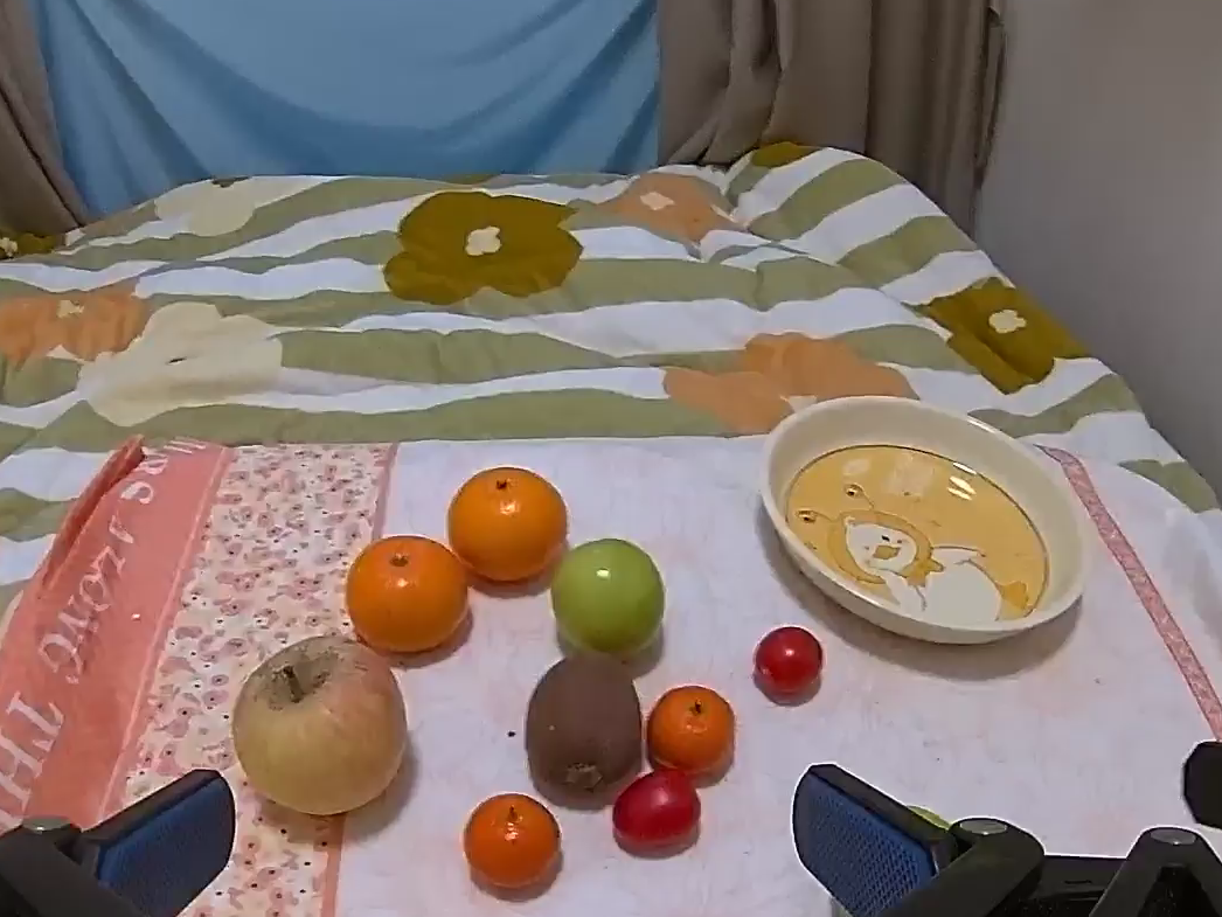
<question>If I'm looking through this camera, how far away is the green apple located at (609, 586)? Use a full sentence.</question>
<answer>The green apple located at (609, 586) sits 38.3 centimeters from the camera.</answer>
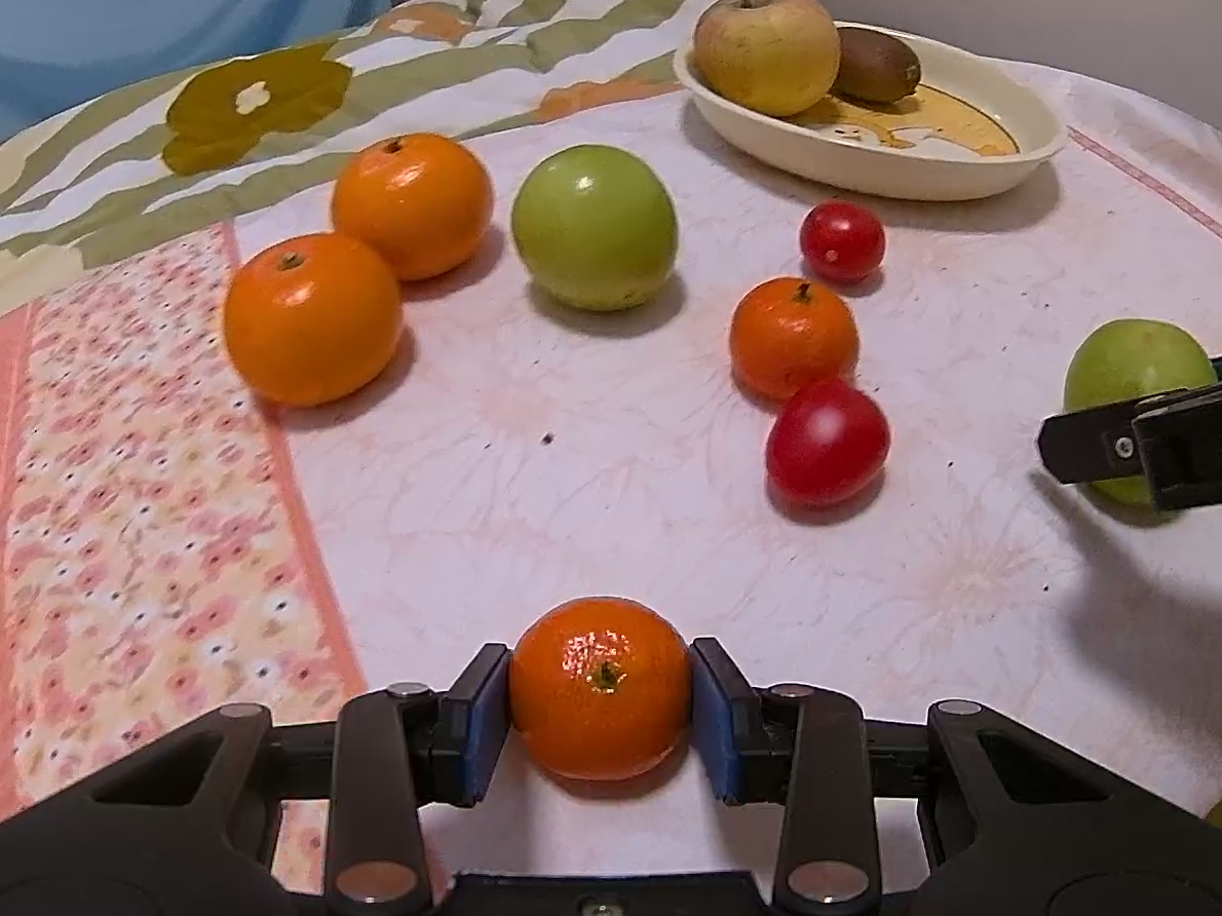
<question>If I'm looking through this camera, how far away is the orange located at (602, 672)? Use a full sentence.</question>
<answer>The orange located at (602, 672) sits 13.4 centimeters from the camera.</answer>
